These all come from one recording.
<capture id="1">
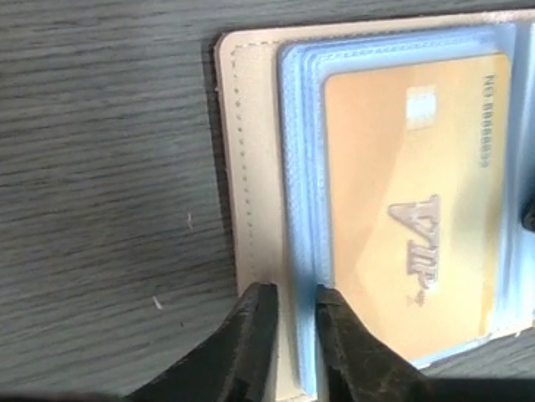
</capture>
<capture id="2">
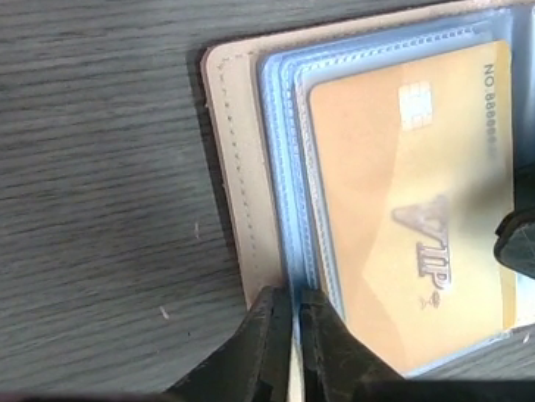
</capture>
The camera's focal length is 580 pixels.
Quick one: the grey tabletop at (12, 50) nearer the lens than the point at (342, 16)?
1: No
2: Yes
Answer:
2: Yes
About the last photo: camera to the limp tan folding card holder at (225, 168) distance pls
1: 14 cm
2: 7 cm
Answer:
1: 14 cm
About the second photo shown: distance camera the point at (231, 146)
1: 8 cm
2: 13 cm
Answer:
2: 13 cm
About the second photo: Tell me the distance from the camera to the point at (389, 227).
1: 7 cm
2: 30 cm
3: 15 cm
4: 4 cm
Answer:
3: 15 cm
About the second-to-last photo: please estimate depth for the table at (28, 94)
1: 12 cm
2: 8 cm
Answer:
1: 12 cm
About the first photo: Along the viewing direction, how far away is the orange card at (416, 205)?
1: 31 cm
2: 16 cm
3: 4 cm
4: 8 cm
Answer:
2: 16 cm
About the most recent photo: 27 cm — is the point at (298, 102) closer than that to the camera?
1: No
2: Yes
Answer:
2: Yes
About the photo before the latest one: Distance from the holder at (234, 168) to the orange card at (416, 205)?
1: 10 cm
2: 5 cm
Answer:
2: 5 cm
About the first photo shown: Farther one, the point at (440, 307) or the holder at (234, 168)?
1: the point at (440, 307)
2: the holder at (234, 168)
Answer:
1: the point at (440, 307)
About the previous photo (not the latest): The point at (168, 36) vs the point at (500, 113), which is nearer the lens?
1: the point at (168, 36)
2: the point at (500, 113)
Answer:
1: the point at (168, 36)
